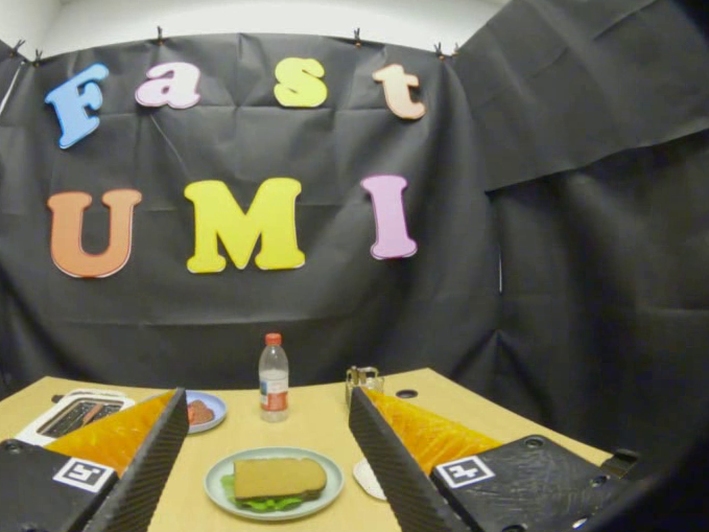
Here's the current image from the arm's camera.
farthest of the bread slice at 278,478 and the toaster at 74,416	The bread slice.
farther one between pixel 34,233 and the plate at 218,488	Pixel 34,233.
pixel 458,200 camera depth	1.14 m.
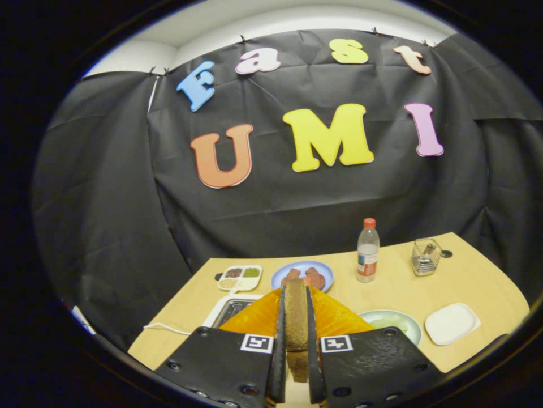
farthest of the toaster at 232,310 and the divided dish at 240,277	The divided dish.
farther one between pixel 212,87 and the pale wooden worktop at 388,294	Pixel 212,87.
pixel 238,185 camera depth	0.80 m.
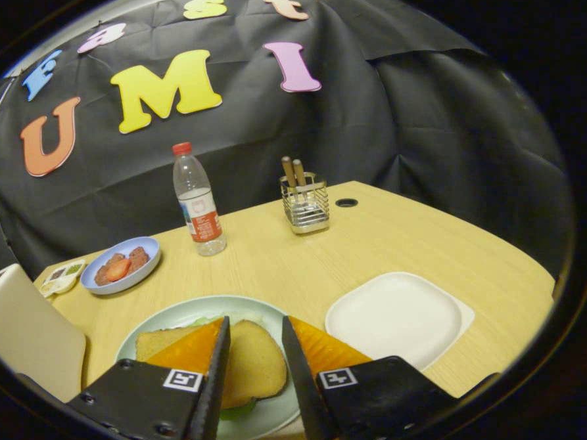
farthest of the pale green round plate at 176,312 and pixel 253,266	Pixel 253,266.
farther one between the white square tray at 397,318 and pixel 307,209	Pixel 307,209.
pixel 158,153 camera depth	0.52 m.
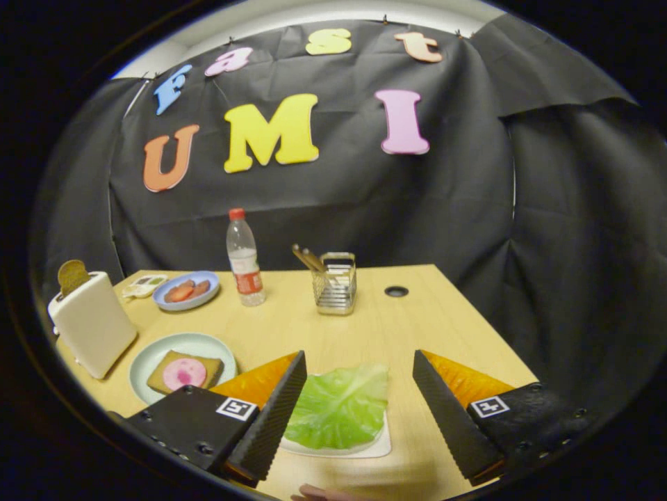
farthest of the table at 401,327 and pixel 211,145	Pixel 211,145.
farther one between the bread slice at 210,367 and the blue dish at 187,290	The blue dish.
pixel 420,399 camera depth	0.19 m.
